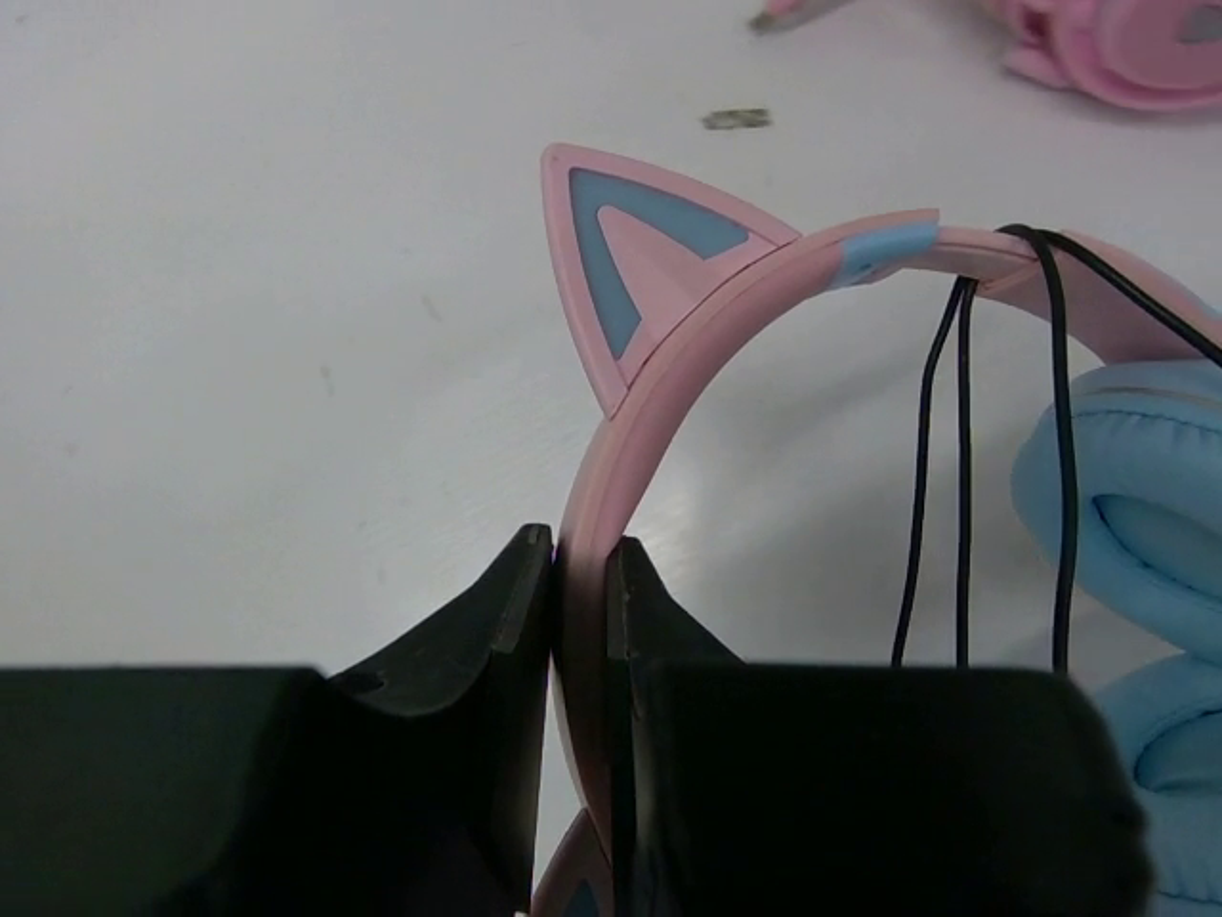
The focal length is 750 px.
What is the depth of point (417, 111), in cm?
38.8
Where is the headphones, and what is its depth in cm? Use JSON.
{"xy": [676, 272], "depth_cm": 14.0}
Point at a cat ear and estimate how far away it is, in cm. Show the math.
Pixel: (642, 237)
Edges: (544, 159), (690, 311)
Size in the image = √((690 − 544)² + (311 − 159)²) = 211 px
Actual size ≈ 3.9 cm
Depth = focal length × actual size ÷ size in the image = 750 × 3.9 ÷ 211 = 13.9 cm
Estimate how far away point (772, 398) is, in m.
0.339
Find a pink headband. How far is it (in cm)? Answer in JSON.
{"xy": [697, 306], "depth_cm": 13.9}
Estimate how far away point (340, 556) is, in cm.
36.7
